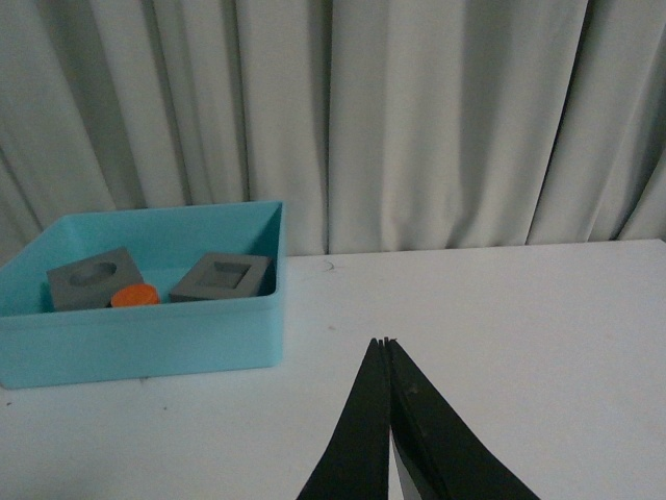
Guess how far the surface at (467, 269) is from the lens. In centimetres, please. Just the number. 62.0
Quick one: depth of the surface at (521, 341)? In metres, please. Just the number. 0.486
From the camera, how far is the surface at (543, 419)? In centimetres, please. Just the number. 39.6
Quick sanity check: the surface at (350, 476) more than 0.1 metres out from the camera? No.
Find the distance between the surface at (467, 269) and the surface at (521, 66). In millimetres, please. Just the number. 280
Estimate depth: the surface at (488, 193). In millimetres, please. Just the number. 614
